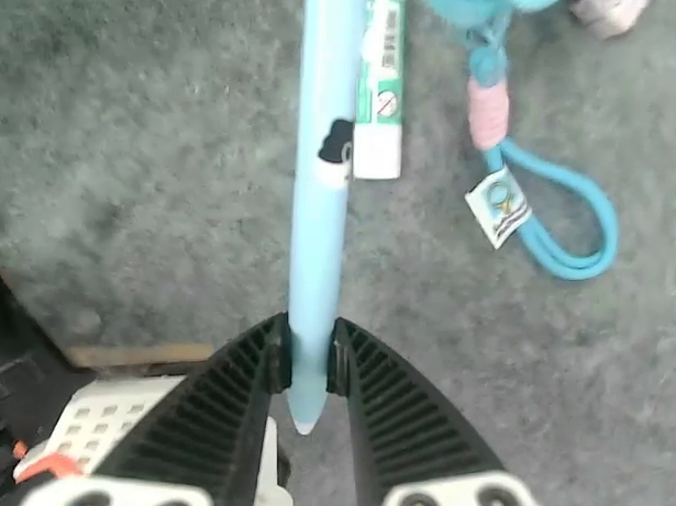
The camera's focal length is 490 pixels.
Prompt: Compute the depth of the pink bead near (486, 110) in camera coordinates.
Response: Approximately 204 mm

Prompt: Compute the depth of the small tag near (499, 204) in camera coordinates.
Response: Approximately 226 mm

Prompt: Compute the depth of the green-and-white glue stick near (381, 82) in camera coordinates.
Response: Approximately 200 mm

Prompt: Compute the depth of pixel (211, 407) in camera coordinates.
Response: Approximately 95 mm

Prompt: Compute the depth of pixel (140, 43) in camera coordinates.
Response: Approximately 197 mm

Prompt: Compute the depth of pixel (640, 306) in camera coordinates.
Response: Approximately 247 mm

